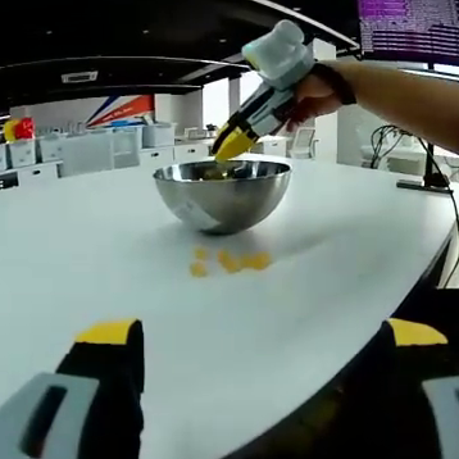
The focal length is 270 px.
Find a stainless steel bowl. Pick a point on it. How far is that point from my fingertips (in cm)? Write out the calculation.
Where the fingertips would meet: pixel (258, 299), depth ≈ 12.4 cm
Stainless steel bowl: pixel (218, 196), depth ≈ 30.8 cm
Ahead = object depth - fingertip depth = 30.8 - 12.4 = 18.4 cm
Right of the fingertips ≈ -4.9 cm
Down from the fingertips ≈ -4.8 cm
Total distance = √(ahead² + right² + down²) = √(18.4² + (-4.9)² + (-4.8)²) = 19.6 cm
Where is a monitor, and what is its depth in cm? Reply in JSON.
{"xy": [409, 22], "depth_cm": 80.8}
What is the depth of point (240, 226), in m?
0.348
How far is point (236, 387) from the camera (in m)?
0.136
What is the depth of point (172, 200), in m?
0.327
